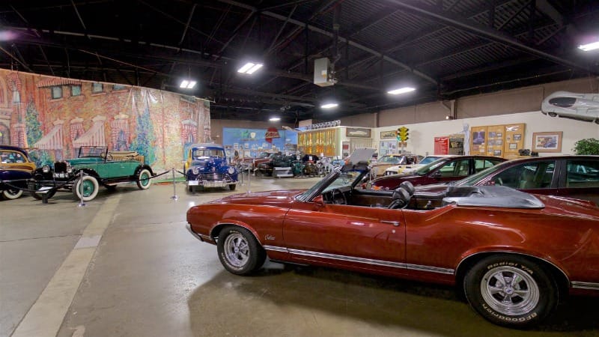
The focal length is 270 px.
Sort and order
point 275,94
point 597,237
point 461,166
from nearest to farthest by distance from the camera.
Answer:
point 597,237 < point 461,166 < point 275,94

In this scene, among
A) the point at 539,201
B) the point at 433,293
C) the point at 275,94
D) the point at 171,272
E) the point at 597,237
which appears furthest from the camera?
the point at 275,94

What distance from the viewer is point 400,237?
232 cm

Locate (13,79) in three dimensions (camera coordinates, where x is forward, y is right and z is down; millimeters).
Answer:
(9289, -9792, -3034)

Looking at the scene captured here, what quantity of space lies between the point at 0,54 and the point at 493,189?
16302 mm

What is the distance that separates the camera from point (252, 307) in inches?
98.0

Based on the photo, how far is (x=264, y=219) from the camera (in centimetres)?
289

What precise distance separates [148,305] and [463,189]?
336cm

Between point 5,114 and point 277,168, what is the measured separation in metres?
11.0

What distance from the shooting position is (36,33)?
8.34m

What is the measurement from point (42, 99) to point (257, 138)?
699 inches

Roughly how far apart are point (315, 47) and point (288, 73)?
1537 millimetres

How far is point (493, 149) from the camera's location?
14.4 metres

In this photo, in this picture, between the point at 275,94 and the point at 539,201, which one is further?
the point at 275,94

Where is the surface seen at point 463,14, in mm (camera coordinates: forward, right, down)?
(7449, 4486, -4219)

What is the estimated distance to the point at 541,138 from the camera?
12.4 meters

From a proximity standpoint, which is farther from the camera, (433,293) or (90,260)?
(90,260)

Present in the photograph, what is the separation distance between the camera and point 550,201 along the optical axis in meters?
2.48

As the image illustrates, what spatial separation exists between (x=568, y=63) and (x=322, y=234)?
11.3m

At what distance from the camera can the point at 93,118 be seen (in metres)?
10.8

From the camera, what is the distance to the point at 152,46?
31.3 ft

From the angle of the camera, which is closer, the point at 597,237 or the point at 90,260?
the point at 597,237

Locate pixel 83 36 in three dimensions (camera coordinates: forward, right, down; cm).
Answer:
(883, -702, -429)
